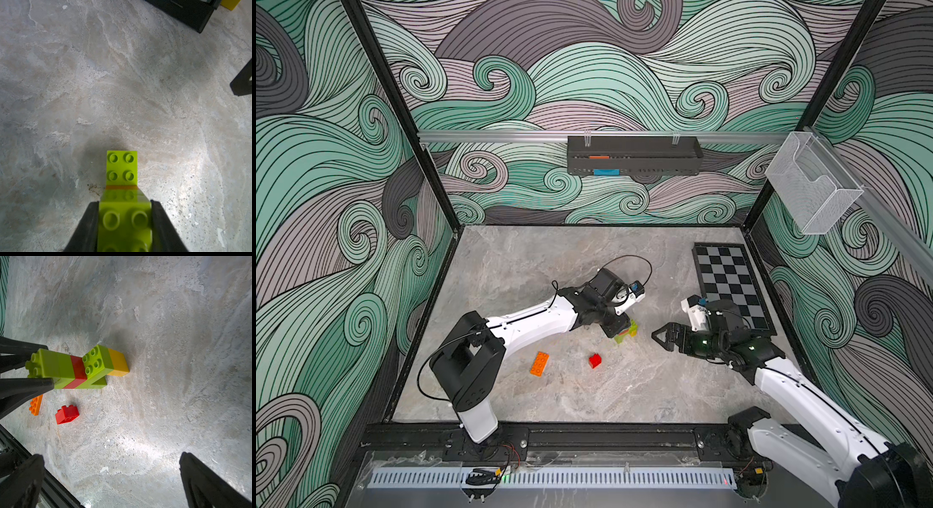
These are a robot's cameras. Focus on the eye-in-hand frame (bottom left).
**Point (x=199, y=264) closer than point (x=104, y=292)?**
Yes

**Need depth of point (x=226, y=271) from the camera. Roughly is fine.**
Roughly 0.16 m

**How far from the camera would you say the giraffe near (x=78, y=369) is? Roughly is fine.**
Roughly 0.18 m

**Which one's nearer, point (x=234, y=423) or point (x=177, y=284)?**
Point (x=234, y=423)

**Give the 3D distance separating the giraffe near (x=78, y=369) and point (x=104, y=292). Roughly is fine.**
Roughly 0.14 m

**What is the distance between point (x=216, y=389) and point (x=234, y=423), measured point to point? Roughly is fine.**
Roughly 0.03 m

**From the viewpoint of this shot, is point (x=216, y=389) under 0.083 m away?**
No

